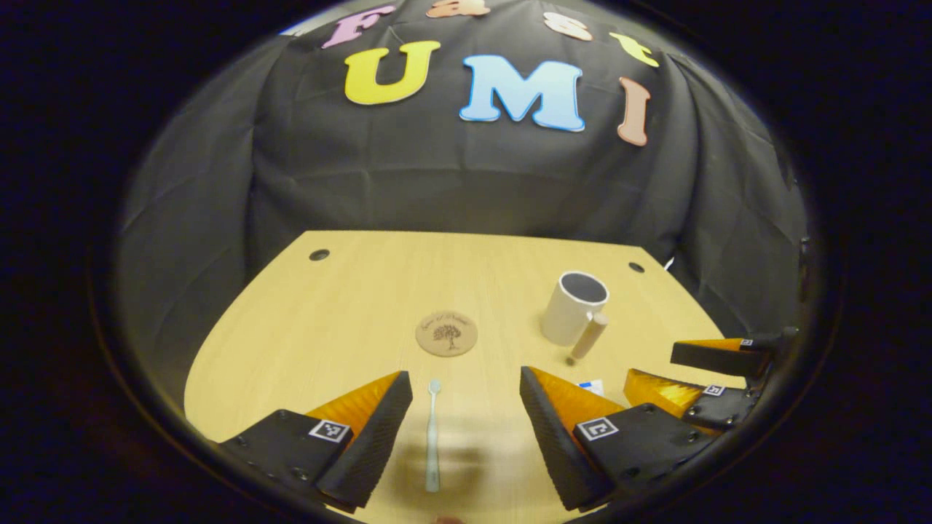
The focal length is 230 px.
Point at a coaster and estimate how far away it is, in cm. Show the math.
Location: (445, 332)
Edges: (415, 333), (477, 333)
Apparent span = 477 - 415 = 62 px
Real span ≈ 9.4 cm
Depth = focal length · real span / apparent span = 230 · 9.4 / 62 = 34.9 cm
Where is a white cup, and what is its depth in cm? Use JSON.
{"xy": [561, 317], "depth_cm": 31.5}
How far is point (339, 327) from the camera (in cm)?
32.6
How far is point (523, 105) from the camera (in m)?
0.483
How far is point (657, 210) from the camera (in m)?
0.615
